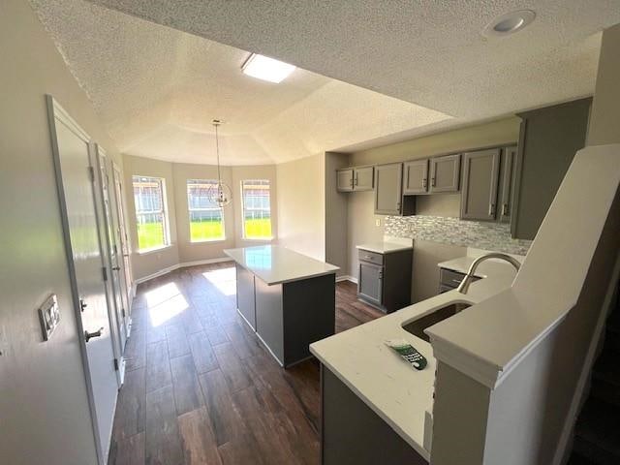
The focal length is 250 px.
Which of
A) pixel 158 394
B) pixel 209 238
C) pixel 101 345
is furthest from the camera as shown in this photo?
pixel 209 238

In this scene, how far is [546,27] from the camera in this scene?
1.24m

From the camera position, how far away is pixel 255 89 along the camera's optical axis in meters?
3.02

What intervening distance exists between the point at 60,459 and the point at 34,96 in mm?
1489

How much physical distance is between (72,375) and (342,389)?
4.24 feet

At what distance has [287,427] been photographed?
1.86m

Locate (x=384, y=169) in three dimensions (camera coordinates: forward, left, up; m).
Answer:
(3.76, -1.10, 0.94)

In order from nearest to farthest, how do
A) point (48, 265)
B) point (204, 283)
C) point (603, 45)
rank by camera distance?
point (48, 265)
point (603, 45)
point (204, 283)

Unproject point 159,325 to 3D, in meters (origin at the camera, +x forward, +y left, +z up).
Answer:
(3.32, 1.98, -1.22)

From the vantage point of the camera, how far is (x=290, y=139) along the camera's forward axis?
4695 mm

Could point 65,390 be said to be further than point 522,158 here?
No

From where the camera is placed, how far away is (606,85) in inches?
53.7

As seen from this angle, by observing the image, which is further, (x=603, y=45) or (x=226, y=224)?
(x=226, y=224)

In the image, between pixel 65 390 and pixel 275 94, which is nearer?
pixel 65 390

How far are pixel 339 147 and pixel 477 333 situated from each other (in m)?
4.01

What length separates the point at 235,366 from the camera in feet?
8.24

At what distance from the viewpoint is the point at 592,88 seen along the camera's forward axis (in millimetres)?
1889

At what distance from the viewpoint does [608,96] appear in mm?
1360

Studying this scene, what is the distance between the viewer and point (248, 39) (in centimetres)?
128

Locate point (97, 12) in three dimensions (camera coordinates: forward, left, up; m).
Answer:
(1.37, 1.15, 1.19)

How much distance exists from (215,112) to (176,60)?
158cm

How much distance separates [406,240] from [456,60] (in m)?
2.75

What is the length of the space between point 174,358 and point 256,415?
1205 millimetres
